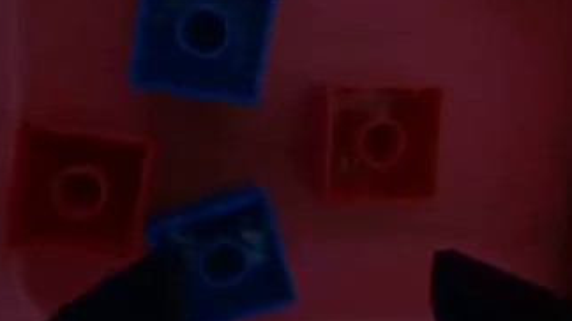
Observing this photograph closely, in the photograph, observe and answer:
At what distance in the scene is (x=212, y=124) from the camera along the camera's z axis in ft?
0.55

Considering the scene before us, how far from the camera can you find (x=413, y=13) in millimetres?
174

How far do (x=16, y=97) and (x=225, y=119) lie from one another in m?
0.06

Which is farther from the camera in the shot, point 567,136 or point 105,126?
point 567,136

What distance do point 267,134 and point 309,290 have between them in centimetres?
5.1

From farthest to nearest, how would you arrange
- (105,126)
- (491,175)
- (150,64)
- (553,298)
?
(491,175)
(105,126)
(150,64)
(553,298)

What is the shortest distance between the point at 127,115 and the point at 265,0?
0.05 m

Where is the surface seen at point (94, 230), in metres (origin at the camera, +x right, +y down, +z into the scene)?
(-0.050, 0.018, 0.147)

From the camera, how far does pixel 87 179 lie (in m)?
0.15

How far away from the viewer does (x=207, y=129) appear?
0.17 m

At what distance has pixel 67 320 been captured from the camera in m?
0.07

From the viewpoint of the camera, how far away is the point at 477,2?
0.581 feet

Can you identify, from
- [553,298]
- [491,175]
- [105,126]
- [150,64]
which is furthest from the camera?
[491,175]

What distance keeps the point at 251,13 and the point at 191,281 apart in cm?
7.1

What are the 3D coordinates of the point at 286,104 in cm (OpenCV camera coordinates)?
(0.0, -1.6, 17.1)

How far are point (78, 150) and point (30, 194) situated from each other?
16 millimetres

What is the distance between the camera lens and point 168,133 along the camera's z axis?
16.6cm

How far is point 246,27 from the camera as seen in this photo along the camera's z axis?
0.14 meters

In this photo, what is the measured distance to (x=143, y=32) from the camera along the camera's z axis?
0.449ft

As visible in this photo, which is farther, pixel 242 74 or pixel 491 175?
pixel 491 175

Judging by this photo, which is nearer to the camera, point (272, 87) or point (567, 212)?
point (272, 87)

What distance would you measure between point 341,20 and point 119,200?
0.269 feet

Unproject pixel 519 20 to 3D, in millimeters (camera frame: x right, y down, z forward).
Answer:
(72, -43, 180)
